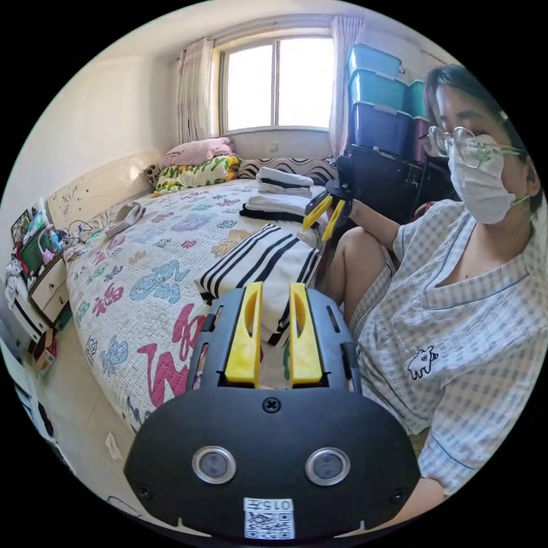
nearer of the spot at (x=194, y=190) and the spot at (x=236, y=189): The spot at (x=236, y=189)
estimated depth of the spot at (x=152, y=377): 155 mm
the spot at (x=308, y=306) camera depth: 95 mm
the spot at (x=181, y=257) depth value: 392 mm
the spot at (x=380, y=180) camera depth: 805 mm
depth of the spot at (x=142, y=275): 340 mm
